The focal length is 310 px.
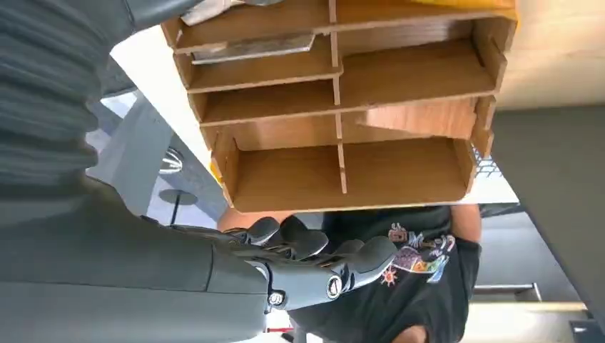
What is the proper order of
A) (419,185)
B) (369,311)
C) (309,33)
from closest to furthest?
(309,33) → (419,185) → (369,311)

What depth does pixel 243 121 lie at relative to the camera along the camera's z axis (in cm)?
21.6

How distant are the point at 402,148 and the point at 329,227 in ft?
1.813

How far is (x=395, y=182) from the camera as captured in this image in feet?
0.836

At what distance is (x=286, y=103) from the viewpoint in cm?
21.6

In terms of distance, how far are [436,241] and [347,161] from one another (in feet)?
1.927

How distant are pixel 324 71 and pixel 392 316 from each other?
0.650 m

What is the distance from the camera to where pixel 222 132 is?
0.257 m

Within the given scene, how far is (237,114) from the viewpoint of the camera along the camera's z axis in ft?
0.716

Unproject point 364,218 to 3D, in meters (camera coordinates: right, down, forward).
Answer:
(0.154, 0.111, 0.767)

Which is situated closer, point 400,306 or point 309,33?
point 309,33

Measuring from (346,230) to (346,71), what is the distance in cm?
59.0

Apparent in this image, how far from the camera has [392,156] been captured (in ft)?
0.875

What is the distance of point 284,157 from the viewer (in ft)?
0.925

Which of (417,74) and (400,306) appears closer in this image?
(417,74)

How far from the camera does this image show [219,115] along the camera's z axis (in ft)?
0.725

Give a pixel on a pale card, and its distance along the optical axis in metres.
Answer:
[251,48], 0.185 metres

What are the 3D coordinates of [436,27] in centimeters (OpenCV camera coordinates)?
(9.3, -10.1, 21.2)
